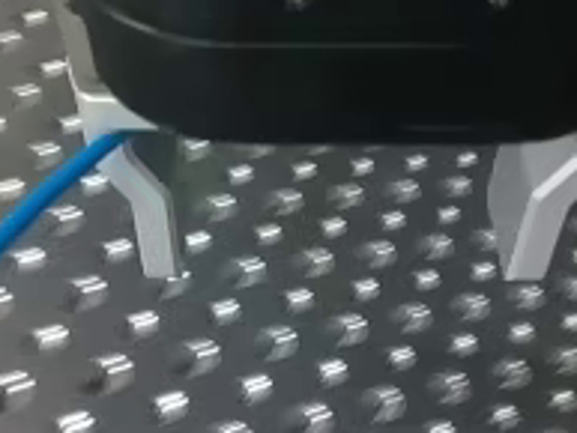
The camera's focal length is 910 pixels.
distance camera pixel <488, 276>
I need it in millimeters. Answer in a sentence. The range from the camera to pixel <488, 276> is 248 mm.
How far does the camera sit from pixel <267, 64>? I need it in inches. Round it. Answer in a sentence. Pixel <267, 64> sits 3 in from the camera.
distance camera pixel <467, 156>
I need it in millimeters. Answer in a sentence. Seen from the camera, pixel <467, 156> lies at a depth of 279 mm.
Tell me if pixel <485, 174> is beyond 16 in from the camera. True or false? False
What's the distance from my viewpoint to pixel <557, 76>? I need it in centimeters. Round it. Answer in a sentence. From where the picture was taken, pixel <557, 76> is about 9 cm away.
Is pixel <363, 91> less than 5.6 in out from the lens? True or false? True
